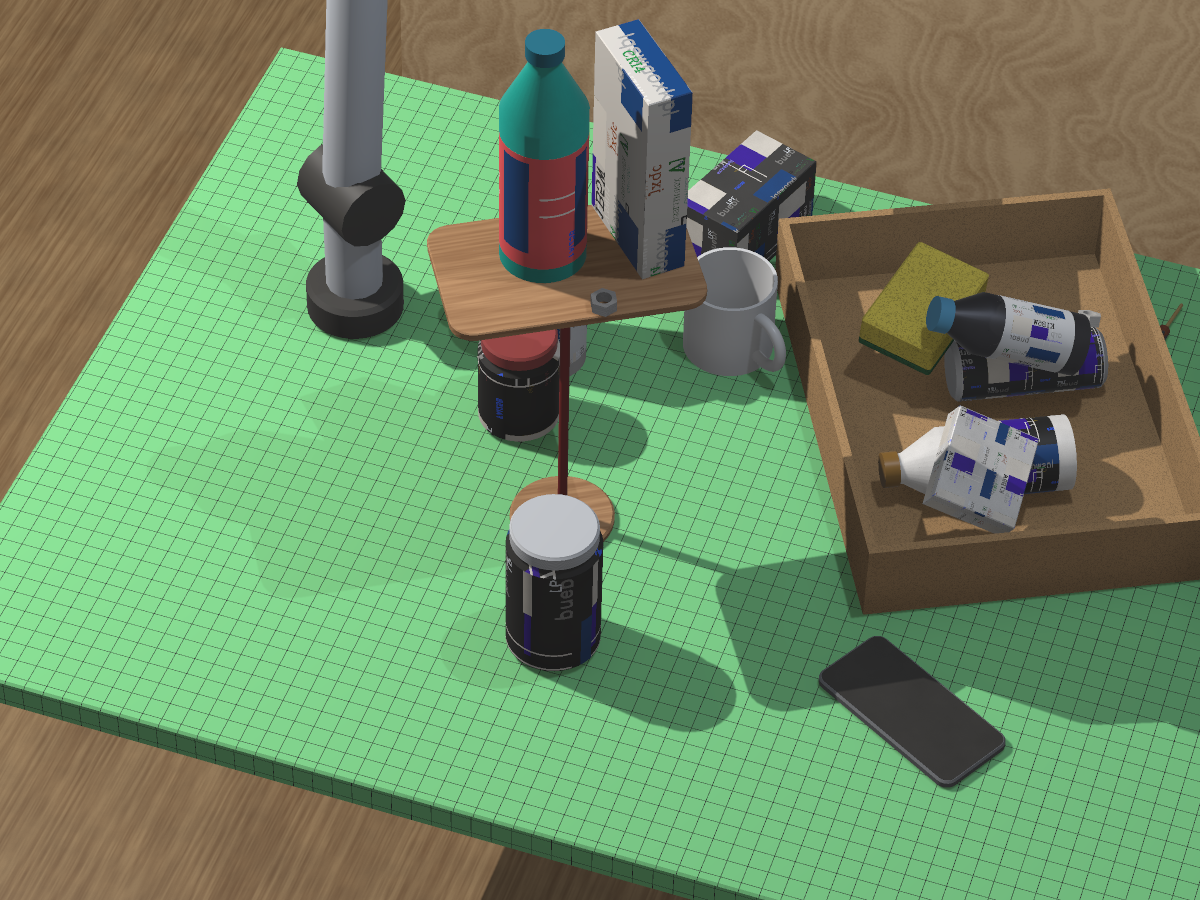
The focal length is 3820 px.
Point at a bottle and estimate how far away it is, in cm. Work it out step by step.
Location: (543, 166)
Endpoints: (499, 156), (588, 156)
Size in pixels = 588 − 499 = 89 px
Physical size ≈ 6.8 cm
Distance from the camera = focal length × physical size ÷ size in pixels = 3820 × 6.8 ÷ 89 = 291.9 cm
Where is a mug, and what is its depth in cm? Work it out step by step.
Location: (735, 315)
Endpoints: (723, 248), (737, 375)
Size in pixels = √((737 − 723)² + (375 − 248)²) = 128 px
Physical size ≈ 11.2 cm
Distance from the camera = focal length × physical size ÷ size in pixels = 3820 × 11.2 ÷ 128 = 334.2 cm
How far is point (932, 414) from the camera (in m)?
3.304
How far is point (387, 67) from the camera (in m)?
4.659
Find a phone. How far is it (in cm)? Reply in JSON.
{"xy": [912, 711], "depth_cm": 306.7}
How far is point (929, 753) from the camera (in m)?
3.038
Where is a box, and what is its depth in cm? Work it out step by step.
Location: (750, 197)
Endpoints: (718, 165), (777, 232)
Size in pixels = √((777 − 718)² + (232 − 165)²) = 89 px
Physical size ≈ 8.0 cm
Distance from the camera = focal length × physical size ÷ size in pixels = 3820 × 8.0 ÷ 89 = 343.4 cm
